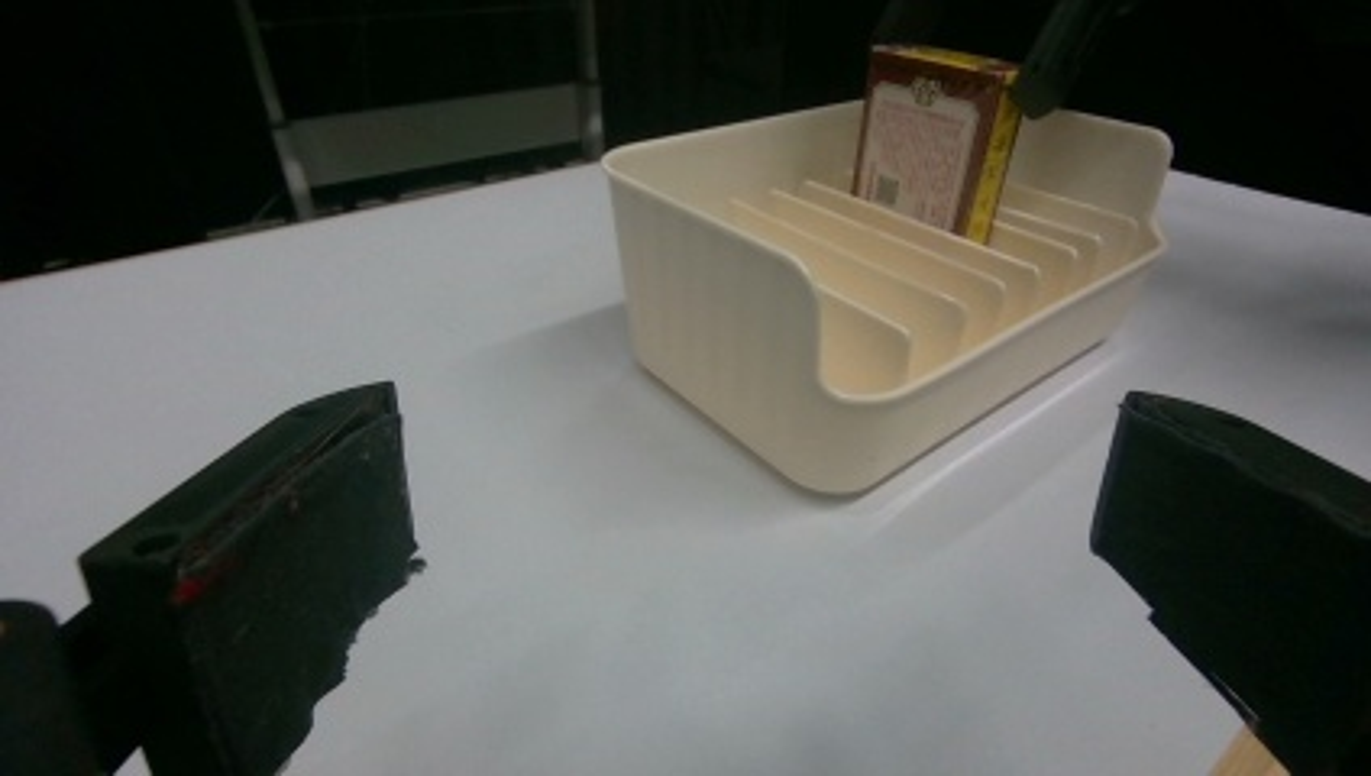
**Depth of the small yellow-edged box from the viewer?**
28.7 centimetres.

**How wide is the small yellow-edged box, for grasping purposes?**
6.4 centimetres.

